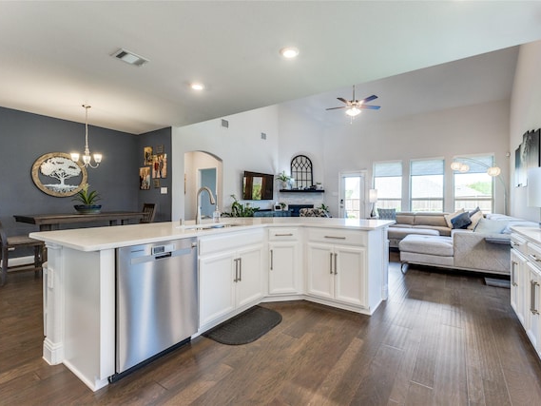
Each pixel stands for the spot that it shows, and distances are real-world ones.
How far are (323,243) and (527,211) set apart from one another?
403 cm

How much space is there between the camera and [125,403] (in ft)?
4.91

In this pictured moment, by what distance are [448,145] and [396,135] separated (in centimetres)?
137

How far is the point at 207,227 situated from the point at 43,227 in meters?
3.32

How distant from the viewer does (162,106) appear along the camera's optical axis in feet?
13.3

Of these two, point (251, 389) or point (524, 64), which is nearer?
point (251, 389)

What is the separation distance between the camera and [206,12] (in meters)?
2.00

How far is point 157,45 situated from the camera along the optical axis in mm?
2430

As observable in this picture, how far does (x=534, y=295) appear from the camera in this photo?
1818mm

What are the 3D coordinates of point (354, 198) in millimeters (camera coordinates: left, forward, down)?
(-2802, 8834, -157)

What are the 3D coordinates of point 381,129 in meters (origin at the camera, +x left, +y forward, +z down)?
(-3.46, 8.19, -2.27)

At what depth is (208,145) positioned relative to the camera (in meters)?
6.16

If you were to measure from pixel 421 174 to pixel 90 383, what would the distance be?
8.33 meters

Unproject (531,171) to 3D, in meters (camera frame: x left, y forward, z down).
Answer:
(-2.28, 2.28, -0.27)

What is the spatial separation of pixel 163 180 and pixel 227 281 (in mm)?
3688

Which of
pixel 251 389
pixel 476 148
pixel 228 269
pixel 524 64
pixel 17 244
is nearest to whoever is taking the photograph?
pixel 251 389

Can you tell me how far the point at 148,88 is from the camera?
3388 mm

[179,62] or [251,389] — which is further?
[179,62]

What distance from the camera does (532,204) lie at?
7.37ft

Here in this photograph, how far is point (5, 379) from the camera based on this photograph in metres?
1.71

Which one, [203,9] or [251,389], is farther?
[203,9]

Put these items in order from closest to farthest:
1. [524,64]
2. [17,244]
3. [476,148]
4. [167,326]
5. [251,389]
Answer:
[251,389]
[167,326]
[17,244]
[524,64]
[476,148]

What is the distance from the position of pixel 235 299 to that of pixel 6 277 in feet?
10.9
